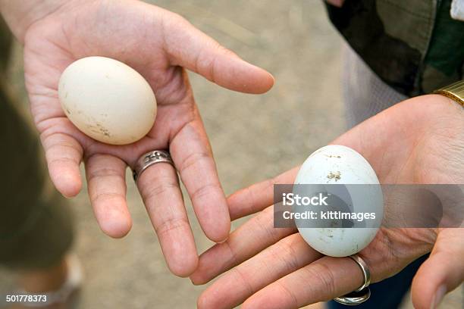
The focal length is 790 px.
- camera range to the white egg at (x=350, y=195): 384 millimetres
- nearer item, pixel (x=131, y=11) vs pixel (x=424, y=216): Pixel (x=424, y=216)
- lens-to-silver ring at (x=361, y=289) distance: 391 millimetres
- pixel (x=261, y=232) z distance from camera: 407 millimetres
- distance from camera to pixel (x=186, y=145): 438 millimetres
